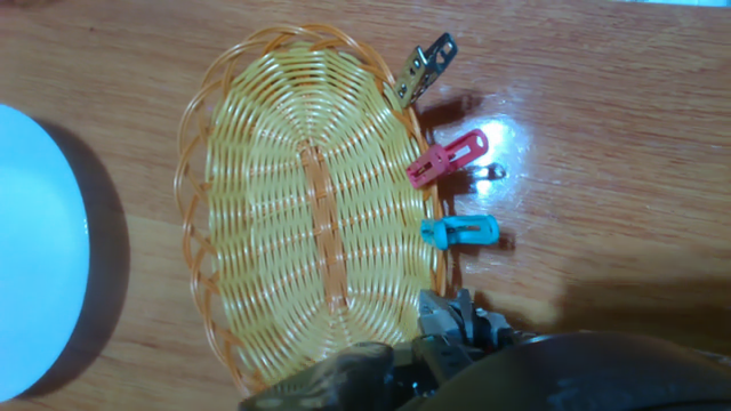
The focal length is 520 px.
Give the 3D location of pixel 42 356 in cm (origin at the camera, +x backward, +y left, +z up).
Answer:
(-34.1, 21.7, -9.7)

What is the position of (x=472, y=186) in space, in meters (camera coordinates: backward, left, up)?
(-0.292, -0.056, 0.013)

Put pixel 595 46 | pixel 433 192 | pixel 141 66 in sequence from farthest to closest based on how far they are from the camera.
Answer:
pixel 141 66
pixel 595 46
pixel 433 192

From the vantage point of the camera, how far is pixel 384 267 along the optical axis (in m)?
0.290

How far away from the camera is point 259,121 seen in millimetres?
311

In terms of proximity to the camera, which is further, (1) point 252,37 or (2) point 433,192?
(1) point 252,37

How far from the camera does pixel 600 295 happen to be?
10.74 inches

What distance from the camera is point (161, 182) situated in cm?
34.7

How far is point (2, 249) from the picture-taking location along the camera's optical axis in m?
0.377

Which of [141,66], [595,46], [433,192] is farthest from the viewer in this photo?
[141,66]

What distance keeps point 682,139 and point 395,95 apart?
0.485ft

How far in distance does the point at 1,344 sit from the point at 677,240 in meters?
0.440

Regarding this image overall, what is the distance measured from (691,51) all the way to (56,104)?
0.404 meters

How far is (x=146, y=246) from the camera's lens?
0.349 m

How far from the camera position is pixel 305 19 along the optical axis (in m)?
0.322

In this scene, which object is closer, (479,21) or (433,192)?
(433,192)

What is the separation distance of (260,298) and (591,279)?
0.186 m

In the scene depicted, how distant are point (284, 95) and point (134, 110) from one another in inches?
4.74

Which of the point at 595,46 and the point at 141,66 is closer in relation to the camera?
the point at 595,46

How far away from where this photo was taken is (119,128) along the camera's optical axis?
357mm

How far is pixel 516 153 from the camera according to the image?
28.6 centimetres

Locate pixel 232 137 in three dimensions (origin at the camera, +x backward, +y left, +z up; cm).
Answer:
(-30.8, 8.4, 4.3)

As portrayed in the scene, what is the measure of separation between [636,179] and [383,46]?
0.159 m
